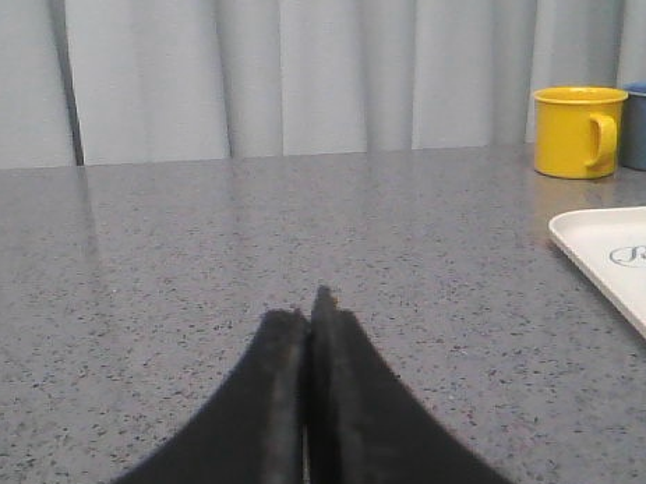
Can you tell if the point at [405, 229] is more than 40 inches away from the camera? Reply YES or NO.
NO
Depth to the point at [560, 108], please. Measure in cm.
57.7 centimeters
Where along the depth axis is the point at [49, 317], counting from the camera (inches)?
15.1 inches
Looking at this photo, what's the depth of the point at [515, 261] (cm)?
42.5 centimeters
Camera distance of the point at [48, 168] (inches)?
27.9 inches
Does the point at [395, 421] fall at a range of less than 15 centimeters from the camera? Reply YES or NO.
YES
